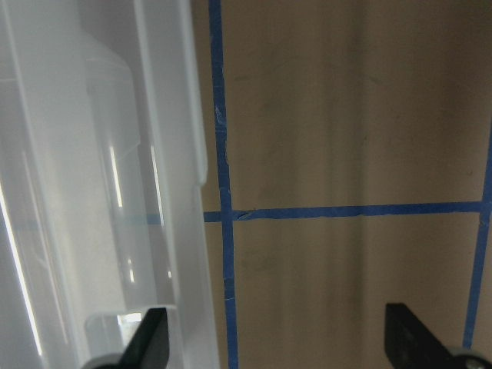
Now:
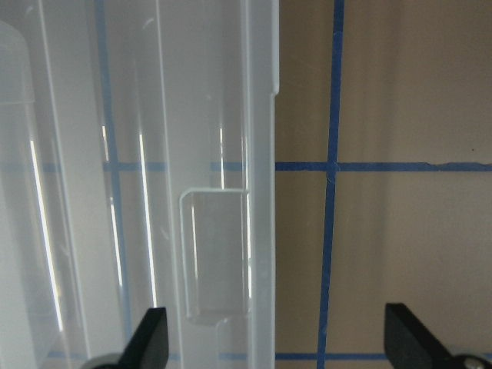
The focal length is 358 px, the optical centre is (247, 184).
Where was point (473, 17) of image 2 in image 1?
out of view
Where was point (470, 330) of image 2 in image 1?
out of view
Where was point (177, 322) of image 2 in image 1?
out of view
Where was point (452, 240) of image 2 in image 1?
out of view
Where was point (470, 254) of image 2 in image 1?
out of view
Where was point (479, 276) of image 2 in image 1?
out of view
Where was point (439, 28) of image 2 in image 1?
out of view
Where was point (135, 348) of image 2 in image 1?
on the gripper
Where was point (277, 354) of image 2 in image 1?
out of view
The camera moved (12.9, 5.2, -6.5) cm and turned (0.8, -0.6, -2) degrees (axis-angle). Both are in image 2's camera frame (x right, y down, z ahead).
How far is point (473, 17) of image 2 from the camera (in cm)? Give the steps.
Match in image 1: out of view, so can't triangulate
Estimated depth ~ 35.3 cm
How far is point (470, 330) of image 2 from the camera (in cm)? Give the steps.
Match in image 1: out of view, so can't triangulate
Estimated depth ~ 43.4 cm
